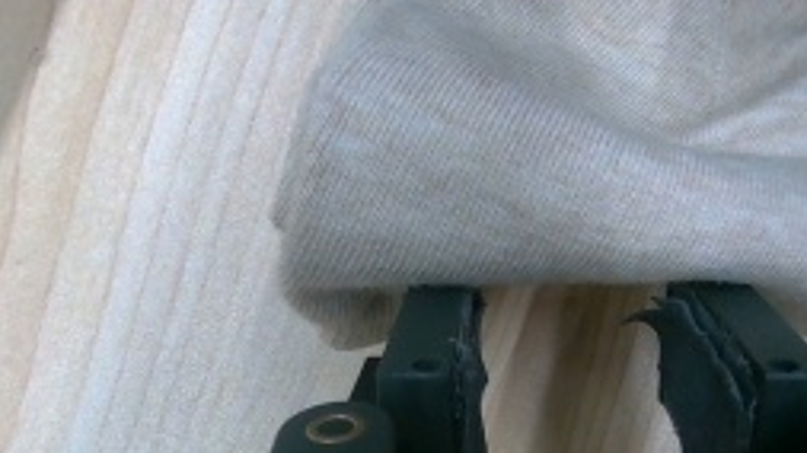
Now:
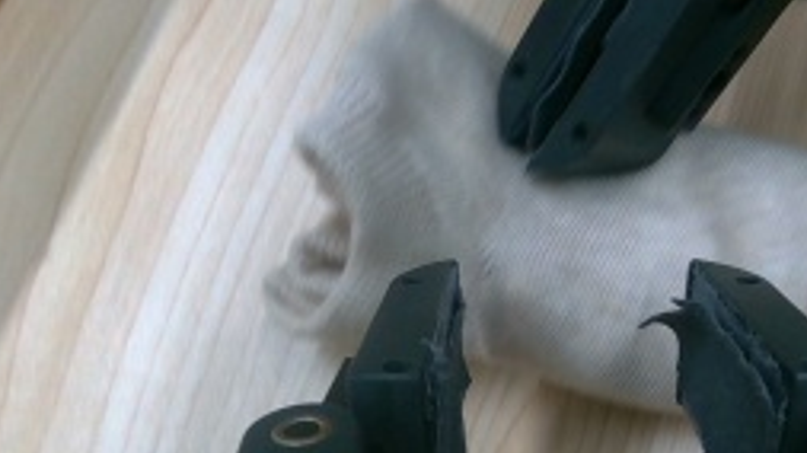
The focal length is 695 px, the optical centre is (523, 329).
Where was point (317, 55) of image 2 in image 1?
out of view
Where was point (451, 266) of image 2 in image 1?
moved
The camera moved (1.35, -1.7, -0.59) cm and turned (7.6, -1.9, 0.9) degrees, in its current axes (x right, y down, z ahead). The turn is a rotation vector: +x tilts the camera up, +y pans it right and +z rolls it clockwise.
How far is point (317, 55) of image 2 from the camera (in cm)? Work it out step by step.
Same point in image 1: out of view, so can't triangulate
Depth ≈ 16.0 cm
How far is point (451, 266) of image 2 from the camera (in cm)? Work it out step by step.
Same point in image 1: it moved, so can't triangulate
Depth ≈ 9.9 cm
